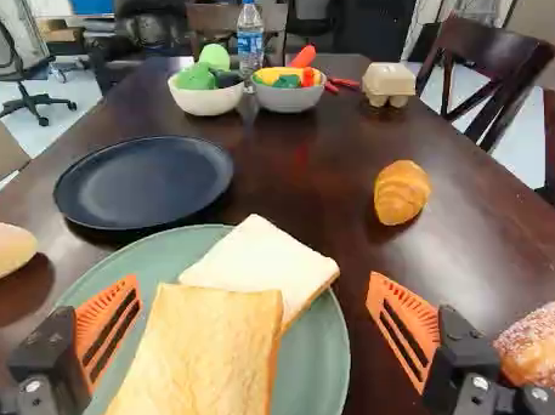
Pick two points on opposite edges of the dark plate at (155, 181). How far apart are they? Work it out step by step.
True size ≈ 24.8 cm
Opposite edges: (60, 212), (230, 157)
Size in the image = √((230 − 60)² + (212 − 157)²) = 179 px
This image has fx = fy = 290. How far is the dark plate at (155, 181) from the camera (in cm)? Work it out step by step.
Depth = focal length × true size ÷ size in the image = 290 × 24.8 ÷ 179 = 40.2 cm
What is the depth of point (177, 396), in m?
0.19
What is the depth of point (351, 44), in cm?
283.1
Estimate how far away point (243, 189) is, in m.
0.43
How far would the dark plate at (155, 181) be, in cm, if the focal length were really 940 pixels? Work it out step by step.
Depth = focal length × true size ÷ size in the image = 940 × 24.8 ÷ 179 = 130.2 cm
